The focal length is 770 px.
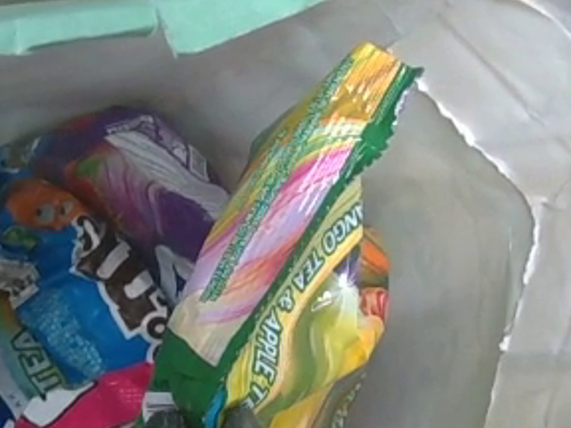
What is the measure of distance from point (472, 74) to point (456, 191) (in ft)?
0.118

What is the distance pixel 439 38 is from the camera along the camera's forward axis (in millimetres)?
181

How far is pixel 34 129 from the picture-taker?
0.240 m

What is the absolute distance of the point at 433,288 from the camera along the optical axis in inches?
8.71

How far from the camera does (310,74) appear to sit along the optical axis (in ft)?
0.698

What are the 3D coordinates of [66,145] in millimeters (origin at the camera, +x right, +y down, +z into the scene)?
(-67, -20, 234)

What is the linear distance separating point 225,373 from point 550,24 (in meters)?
0.098

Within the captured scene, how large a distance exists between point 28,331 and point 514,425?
5.22 inches

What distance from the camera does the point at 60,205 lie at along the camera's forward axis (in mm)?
224

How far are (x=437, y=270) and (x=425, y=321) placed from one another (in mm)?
16

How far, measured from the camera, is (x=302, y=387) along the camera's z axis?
0.160m

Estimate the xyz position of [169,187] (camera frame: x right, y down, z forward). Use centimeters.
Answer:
(-3.4, -0.8, 22.8)

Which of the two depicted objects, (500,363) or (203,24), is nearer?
(203,24)

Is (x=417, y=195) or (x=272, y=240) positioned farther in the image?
(x=417, y=195)

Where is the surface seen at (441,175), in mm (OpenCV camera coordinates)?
(41, -10, 210)

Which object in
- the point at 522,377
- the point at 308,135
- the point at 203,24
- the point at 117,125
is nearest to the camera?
the point at 203,24

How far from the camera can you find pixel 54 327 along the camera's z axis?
0.687 ft

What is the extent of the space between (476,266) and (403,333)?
0.116ft

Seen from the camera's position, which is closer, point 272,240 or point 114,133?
point 272,240

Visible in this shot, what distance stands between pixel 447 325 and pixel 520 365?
1.15 inches

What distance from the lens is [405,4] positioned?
17.5cm

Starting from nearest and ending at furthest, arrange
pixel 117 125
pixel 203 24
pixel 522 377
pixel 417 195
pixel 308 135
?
pixel 203 24 → pixel 308 135 → pixel 522 377 → pixel 417 195 → pixel 117 125

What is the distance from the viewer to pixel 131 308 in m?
0.213
